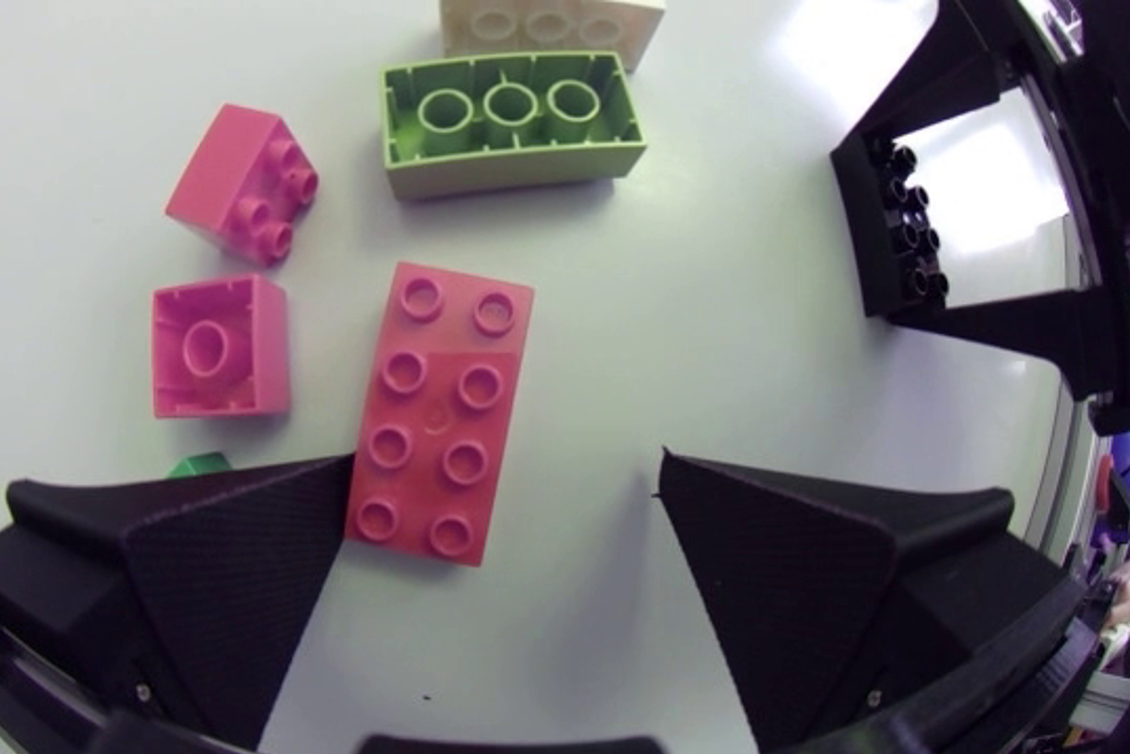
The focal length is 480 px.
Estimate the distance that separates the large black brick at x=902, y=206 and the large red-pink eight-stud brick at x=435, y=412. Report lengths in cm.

15.7 centimetres

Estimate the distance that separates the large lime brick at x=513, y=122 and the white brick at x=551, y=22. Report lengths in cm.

4.1 centimetres

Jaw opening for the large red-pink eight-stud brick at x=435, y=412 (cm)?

3.0 centimetres

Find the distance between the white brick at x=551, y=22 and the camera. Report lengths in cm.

11.2 centimetres

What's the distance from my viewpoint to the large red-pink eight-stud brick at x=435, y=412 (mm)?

96 millimetres

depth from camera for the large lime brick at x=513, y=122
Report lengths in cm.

10.4 centimetres

